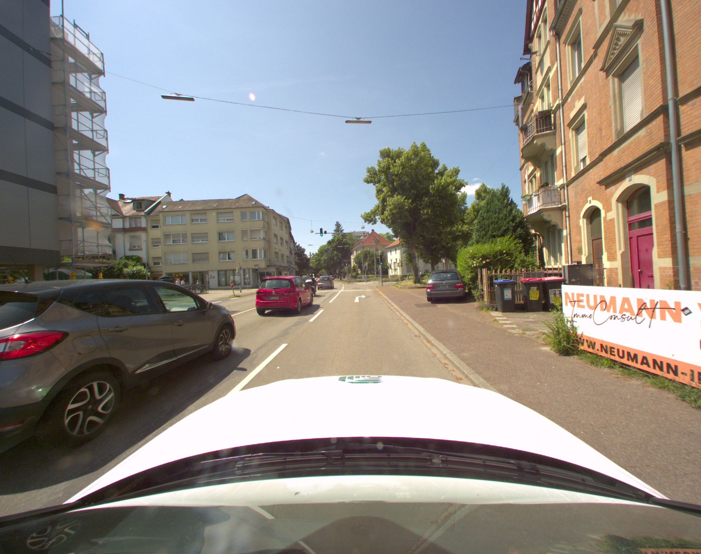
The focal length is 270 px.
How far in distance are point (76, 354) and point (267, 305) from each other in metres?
7.96

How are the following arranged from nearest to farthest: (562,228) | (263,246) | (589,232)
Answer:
(589,232)
(562,228)
(263,246)

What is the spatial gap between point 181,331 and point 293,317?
253 inches

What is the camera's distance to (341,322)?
28.8 feet

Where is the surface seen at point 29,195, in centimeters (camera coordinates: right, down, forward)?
(-1284, -322, 1101)

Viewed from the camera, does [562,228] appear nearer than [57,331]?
No

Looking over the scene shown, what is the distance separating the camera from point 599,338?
3.89 m

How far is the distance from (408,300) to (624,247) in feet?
27.3

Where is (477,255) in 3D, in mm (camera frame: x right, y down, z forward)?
(5595, -936, 11644)

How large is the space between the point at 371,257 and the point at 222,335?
229ft

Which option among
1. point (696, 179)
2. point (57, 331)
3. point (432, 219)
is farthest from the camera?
point (432, 219)

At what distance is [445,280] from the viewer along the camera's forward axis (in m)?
11.8

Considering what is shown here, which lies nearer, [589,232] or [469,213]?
[589,232]

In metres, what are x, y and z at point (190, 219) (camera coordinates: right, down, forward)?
(-24.08, -8.48, 40.86)

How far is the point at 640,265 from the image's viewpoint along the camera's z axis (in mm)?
7179

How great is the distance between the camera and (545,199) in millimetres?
11650

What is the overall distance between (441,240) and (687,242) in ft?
77.7

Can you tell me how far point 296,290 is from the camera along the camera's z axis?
36.3 feet

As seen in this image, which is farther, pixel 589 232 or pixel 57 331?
pixel 589 232

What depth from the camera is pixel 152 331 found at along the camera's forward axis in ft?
11.5

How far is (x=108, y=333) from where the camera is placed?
9.52 feet

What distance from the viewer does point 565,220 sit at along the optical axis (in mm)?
11125

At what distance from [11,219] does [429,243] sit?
30105 mm
